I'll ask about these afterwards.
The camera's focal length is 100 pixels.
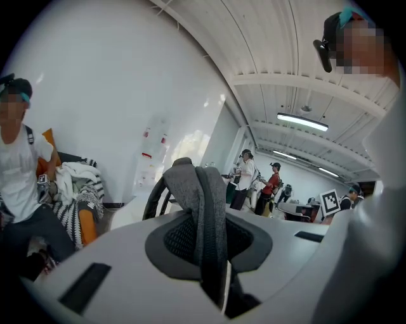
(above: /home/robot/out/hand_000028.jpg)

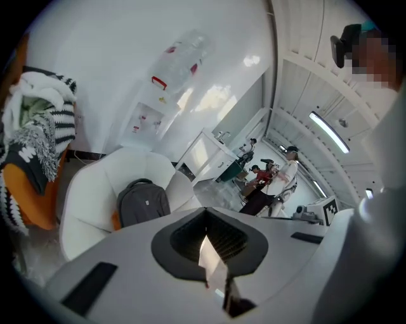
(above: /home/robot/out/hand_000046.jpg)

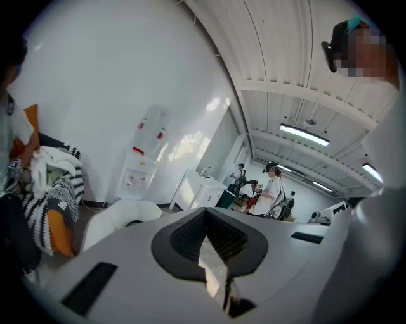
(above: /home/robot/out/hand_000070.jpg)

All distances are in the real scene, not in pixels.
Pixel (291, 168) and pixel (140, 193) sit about 5.6 m from each other.
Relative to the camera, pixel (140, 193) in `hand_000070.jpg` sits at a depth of 0.8 m.
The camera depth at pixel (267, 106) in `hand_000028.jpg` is 2.0 m.
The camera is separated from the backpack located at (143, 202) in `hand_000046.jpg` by 0.4 m.
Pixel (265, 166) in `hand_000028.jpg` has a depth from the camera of 4.3 m.
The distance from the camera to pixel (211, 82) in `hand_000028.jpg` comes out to 1.5 m.
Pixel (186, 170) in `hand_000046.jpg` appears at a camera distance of 1.7 m.
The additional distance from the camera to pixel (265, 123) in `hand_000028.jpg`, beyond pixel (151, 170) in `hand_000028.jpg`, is 1.9 m.
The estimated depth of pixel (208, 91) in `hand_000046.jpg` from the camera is 1.0 m.
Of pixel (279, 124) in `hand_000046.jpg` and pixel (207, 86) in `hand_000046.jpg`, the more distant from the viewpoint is pixel (279, 124) in `hand_000046.jpg`.
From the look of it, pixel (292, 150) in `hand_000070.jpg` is 2.7 m from the camera.
